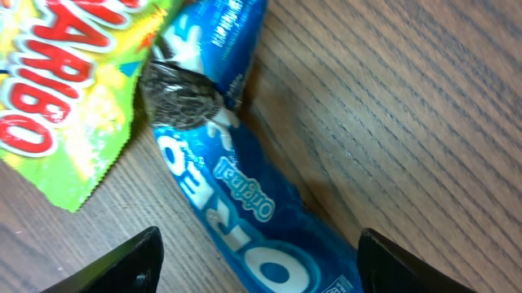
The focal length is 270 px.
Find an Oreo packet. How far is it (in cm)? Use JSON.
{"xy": [287, 255], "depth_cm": 10.5}
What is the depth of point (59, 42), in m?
0.10
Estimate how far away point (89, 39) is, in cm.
10.6
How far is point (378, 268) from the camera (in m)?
0.08
